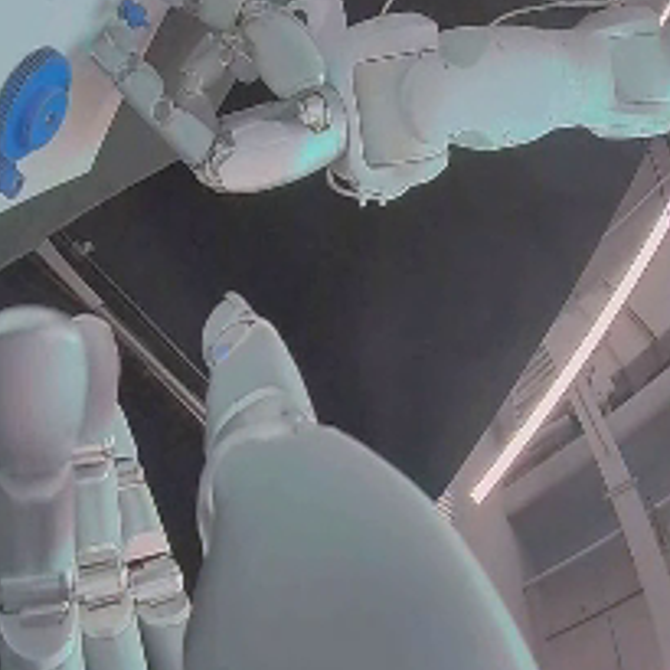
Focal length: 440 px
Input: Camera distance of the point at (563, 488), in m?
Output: ~2.75 meters
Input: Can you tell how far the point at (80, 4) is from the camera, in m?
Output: ~0.22 meters
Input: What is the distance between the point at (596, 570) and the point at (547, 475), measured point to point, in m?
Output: ~0.67 meters
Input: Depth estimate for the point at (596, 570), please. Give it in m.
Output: ~2.26 meters
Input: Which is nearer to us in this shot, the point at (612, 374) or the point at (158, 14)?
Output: The point at (158, 14)
